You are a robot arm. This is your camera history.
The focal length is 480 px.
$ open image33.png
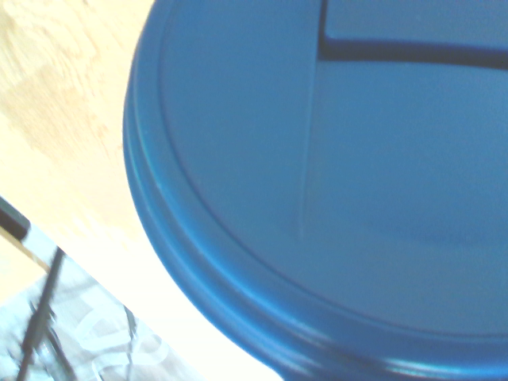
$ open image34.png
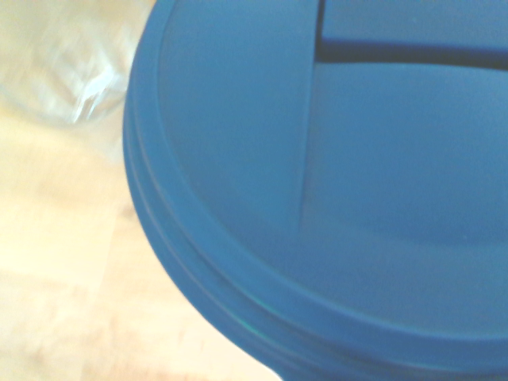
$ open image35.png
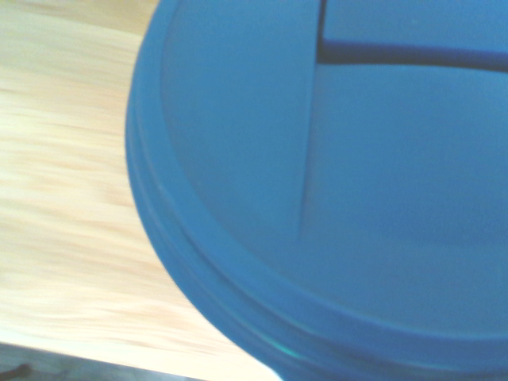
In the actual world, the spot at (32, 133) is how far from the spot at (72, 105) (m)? 0.038m
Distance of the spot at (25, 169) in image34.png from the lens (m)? 0.380m
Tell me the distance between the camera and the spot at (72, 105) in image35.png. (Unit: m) 0.384m
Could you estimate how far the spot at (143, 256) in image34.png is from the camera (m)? 0.377m
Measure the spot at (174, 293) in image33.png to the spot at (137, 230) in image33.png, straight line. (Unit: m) 0.085m
